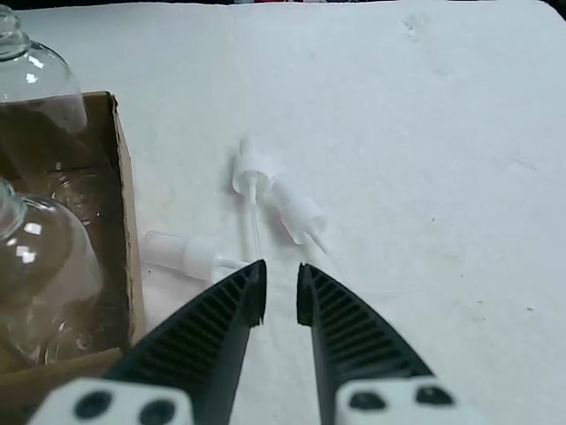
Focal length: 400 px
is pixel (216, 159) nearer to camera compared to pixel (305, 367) No
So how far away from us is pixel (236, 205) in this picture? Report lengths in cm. 25.6 cm
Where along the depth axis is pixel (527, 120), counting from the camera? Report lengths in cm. 33.4 cm
